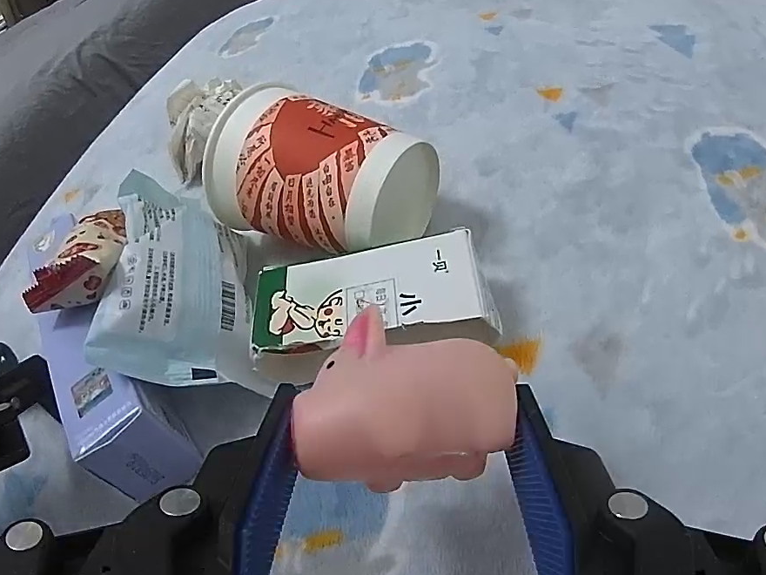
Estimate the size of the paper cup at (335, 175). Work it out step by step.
Real size: about 9.9 cm
Edges: (206, 145), (434, 198)
Size in the image = sqrt((434 - 206)^2 + (198 - 145)^2) = 234 px
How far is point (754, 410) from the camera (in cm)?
14.7
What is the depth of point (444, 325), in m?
0.171
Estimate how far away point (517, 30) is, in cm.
35.1
